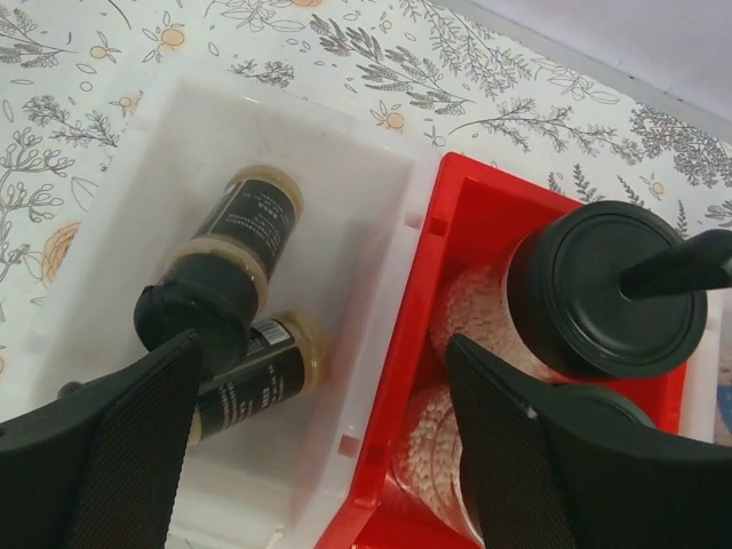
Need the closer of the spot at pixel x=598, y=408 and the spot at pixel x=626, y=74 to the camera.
spot at pixel x=598, y=408
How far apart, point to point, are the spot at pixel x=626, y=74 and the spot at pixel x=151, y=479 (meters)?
0.383
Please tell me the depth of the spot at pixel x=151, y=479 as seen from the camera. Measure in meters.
0.102
